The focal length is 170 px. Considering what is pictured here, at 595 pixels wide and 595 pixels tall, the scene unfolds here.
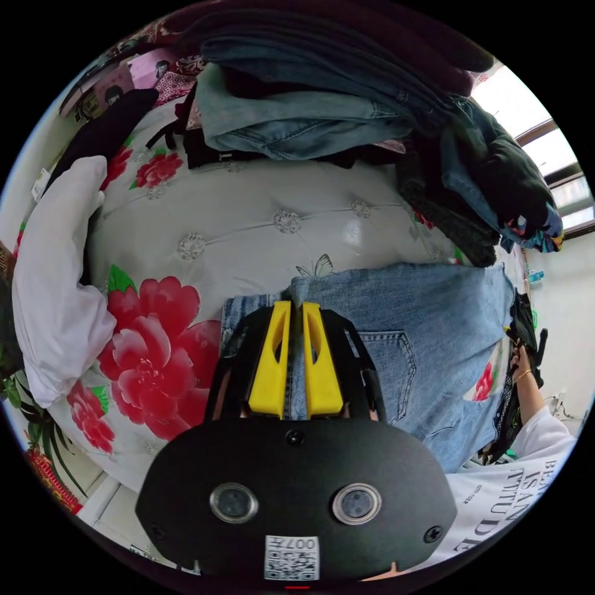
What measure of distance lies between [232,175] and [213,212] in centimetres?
7.0

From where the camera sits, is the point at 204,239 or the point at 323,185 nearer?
the point at 204,239

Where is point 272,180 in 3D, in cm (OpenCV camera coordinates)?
(-4.1, -17.6, 21.5)

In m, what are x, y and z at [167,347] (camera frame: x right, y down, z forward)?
(-0.155, 0.053, 0.162)

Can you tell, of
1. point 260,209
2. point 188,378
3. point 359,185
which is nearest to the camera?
point 188,378

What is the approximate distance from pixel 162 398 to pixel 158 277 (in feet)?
0.488

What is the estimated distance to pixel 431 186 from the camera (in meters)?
0.226

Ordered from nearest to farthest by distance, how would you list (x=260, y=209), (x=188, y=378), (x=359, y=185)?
(x=188, y=378) < (x=260, y=209) < (x=359, y=185)

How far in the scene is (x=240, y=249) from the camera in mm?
195

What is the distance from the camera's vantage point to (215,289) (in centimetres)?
18.4

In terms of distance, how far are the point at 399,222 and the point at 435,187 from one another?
0.107m

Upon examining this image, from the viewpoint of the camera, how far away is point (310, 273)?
21.4 centimetres

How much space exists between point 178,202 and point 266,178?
0.129 metres

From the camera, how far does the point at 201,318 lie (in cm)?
17.7

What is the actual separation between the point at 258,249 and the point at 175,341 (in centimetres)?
14.6

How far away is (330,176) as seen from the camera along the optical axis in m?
0.242

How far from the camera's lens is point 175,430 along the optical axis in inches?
5.93

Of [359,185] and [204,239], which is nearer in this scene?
[204,239]

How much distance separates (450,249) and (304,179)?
1.187 ft

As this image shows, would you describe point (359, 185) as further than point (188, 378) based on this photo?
Yes

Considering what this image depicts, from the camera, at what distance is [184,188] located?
0.182 m

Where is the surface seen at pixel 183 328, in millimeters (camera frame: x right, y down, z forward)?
(-133, 31, 170)

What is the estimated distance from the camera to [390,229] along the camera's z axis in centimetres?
26.0
